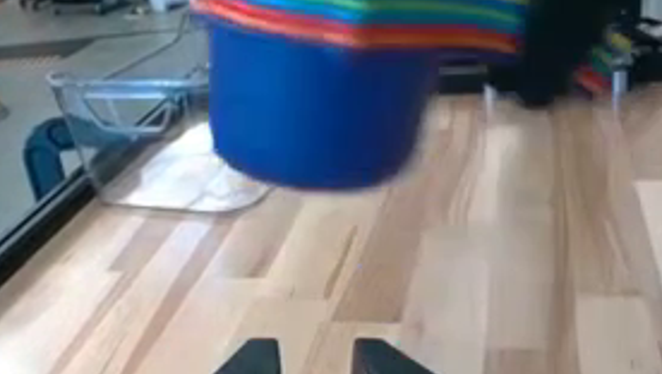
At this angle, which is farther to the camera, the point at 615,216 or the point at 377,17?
the point at 615,216

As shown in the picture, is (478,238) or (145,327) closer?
(145,327)

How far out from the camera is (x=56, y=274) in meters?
0.52

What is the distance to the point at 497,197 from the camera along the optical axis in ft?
1.78

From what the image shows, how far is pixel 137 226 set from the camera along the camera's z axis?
1.868 ft

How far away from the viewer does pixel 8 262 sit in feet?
1.71

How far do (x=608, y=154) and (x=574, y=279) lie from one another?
0.18m

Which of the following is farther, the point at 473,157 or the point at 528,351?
the point at 473,157

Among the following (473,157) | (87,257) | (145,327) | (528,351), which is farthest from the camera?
(473,157)

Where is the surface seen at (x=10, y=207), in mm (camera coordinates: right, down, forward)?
(-1239, 77, 2898)

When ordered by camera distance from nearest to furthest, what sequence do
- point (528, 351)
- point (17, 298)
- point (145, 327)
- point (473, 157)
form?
point (528, 351) → point (145, 327) → point (17, 298) → point (473, 157)

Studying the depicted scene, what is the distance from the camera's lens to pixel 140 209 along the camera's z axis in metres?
0.60

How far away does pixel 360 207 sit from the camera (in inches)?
21.90

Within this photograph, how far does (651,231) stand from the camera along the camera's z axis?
0.48 meters

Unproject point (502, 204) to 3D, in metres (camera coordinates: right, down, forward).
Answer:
(0.113, 0.013, 0.534)

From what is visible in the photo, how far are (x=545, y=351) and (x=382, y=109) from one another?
0.19m

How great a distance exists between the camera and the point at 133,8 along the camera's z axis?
4.66 metres

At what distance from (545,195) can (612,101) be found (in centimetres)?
18.8

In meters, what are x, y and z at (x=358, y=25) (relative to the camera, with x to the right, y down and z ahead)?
(0.007, -0.048, 0.237)

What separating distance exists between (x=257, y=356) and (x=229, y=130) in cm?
16.5

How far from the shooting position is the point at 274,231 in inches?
21.09

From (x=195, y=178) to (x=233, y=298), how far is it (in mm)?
149

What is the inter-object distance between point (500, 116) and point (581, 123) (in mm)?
67
